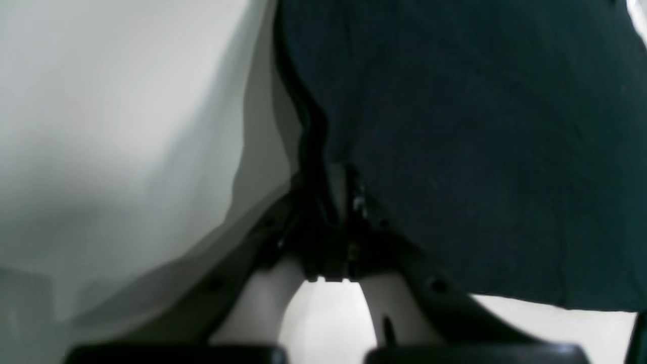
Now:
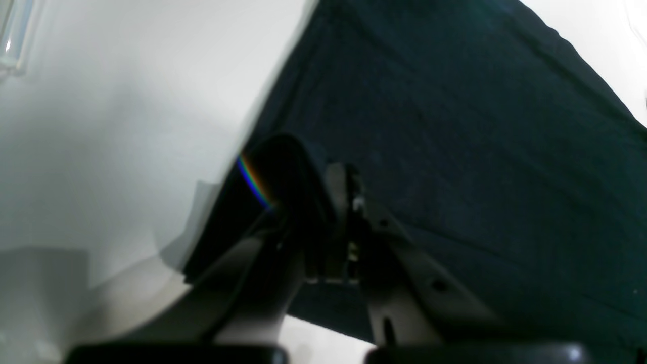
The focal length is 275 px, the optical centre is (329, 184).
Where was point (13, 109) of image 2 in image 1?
out of view
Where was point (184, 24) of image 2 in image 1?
out of view
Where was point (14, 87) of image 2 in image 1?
out of view
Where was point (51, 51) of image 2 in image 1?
out of view
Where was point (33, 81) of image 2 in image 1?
out of view
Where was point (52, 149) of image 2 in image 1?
out of view
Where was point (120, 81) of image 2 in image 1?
out of view
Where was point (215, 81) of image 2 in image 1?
out of view
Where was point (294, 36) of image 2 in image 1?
out of view
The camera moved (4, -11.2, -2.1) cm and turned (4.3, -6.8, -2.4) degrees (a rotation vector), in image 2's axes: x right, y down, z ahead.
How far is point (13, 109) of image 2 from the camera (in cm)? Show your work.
Same point in image 1: out of view, so can't triangulate
Depth by eye ≈ 12.6 cm
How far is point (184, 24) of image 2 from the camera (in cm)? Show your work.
Same point in image 1: out of view, so can't triangulate
Depth by eye ≈ 15.9 cm
